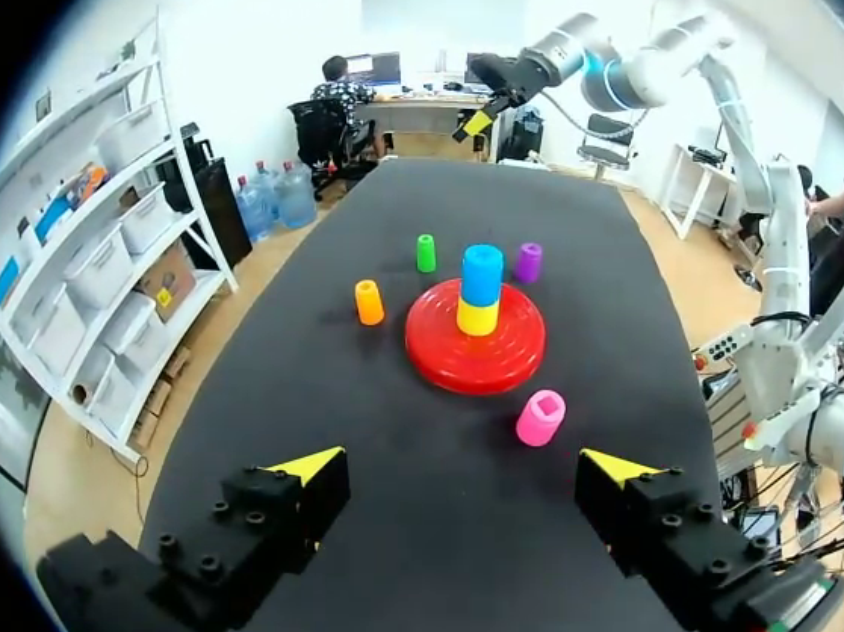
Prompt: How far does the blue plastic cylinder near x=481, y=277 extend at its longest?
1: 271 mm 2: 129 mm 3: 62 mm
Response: 3

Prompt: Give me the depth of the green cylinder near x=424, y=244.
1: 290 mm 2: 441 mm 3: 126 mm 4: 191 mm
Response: 2

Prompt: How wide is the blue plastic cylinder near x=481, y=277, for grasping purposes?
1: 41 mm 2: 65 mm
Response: 1

